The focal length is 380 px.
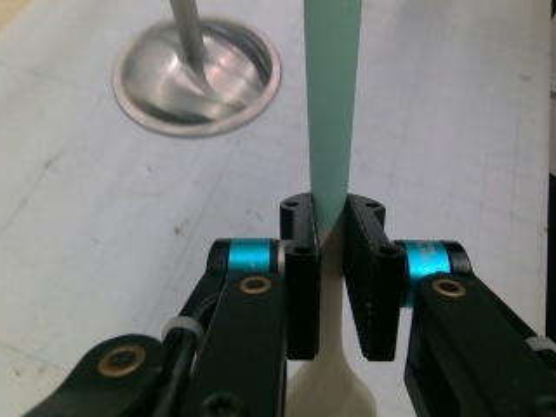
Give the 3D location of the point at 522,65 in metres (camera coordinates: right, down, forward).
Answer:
(0.235, -0.138, 0.352)

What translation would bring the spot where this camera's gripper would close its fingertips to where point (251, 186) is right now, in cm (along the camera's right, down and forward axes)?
(-3.4, -2.4, 17.6)

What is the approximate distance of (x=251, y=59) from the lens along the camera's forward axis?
0.34m

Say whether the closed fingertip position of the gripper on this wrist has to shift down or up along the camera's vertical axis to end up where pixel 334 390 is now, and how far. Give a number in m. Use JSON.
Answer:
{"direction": "down", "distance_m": 0.040}

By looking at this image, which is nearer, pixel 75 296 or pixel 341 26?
pixel 341 26

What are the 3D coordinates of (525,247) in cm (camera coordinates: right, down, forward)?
(18.2, 2.9, 26.9)

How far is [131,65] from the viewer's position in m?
0.34

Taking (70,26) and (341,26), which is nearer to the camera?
(341,26)

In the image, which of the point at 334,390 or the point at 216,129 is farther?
the point at 216,129

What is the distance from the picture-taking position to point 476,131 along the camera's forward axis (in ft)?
1.03

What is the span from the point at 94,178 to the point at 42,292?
0.292 feet

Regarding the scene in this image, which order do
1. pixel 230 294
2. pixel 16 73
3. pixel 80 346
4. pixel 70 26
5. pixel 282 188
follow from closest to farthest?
pixel 230 294 → pixel 80 346 → pixel 282 188 → pixel 16 73 → pixel 70 26

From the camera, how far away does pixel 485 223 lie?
10.92 inches

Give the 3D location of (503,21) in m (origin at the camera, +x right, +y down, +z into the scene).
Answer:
(0.233, -0.194, 0.379)

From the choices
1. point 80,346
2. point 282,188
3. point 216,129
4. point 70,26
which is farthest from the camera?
point 70,26

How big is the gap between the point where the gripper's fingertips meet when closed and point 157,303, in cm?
17.4

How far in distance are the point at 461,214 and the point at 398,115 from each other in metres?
0.10

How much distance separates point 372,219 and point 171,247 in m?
0.21

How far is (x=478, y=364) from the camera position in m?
0.05

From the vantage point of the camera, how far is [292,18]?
1.228ft

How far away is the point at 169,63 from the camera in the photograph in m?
0.34

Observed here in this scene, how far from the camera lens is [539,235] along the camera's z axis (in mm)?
273

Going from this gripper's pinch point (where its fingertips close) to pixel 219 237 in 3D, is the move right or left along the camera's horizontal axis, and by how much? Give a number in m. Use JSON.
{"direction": "left", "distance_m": 0.055}

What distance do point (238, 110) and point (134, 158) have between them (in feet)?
0.30

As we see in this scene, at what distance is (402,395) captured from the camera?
8.88 inches

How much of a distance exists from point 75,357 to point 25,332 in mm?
37

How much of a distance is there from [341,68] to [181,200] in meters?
0.22
